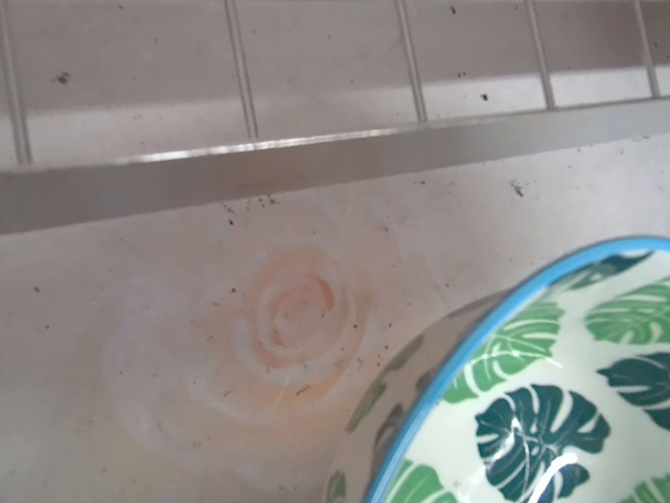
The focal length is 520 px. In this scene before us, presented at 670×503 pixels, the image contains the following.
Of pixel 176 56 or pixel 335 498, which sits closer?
pixel 335 498

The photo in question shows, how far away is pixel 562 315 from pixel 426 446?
1.75 inches

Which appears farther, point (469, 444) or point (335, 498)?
point (469, 444)

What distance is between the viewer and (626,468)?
0.138 m

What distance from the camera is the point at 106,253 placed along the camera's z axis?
12.5 centimetres

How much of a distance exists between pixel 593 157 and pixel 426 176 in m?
0.073

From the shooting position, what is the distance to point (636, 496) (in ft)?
0.449

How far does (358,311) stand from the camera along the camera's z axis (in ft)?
0.489

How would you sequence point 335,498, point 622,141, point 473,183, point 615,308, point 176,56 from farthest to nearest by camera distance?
point 622,141 → point 473,183 → point 176,56 → point 615,308 → point 335,498

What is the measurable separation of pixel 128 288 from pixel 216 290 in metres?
0.021

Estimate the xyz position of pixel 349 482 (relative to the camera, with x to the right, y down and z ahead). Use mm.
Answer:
(2, 33, 80)

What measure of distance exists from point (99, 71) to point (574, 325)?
12.9 centimetres

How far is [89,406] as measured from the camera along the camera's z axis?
4.70 inches

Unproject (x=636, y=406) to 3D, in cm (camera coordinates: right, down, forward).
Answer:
(7.8, 3.7, 13.4)

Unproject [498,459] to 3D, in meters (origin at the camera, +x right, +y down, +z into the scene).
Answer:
(0.044, 0.053, 0.140)

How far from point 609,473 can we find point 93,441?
0.432ft

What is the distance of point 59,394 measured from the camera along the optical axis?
0.117 metres

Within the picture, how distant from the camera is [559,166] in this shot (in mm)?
186

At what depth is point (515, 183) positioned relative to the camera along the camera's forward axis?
17.7 cm

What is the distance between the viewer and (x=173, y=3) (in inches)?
5.49

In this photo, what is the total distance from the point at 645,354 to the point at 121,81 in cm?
14.3

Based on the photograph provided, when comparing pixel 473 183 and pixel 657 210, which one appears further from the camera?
pixel 657 210

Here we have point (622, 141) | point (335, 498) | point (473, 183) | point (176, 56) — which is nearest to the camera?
point (335, 498)
